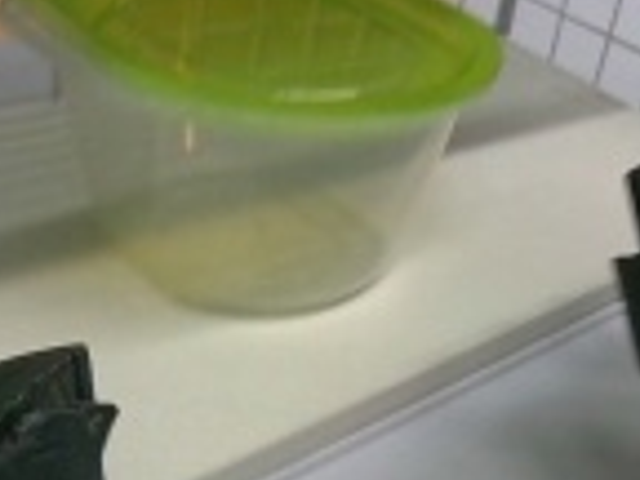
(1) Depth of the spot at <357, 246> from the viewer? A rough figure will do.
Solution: Roughly 23 cm from the viewpoint.
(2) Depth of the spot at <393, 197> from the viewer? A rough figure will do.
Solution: Roughly 23 cm from the viewpoint.
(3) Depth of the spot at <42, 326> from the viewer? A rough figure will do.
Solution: Roughly 23 cm from the viewpoint.
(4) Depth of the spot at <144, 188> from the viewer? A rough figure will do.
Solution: Roughly 22 cm from the viewpoint.
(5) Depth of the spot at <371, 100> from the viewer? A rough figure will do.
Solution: Roughly 20 cm from the viewpoint.
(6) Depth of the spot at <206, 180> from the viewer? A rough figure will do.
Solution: Roughly 21 cm from the viewpoint.
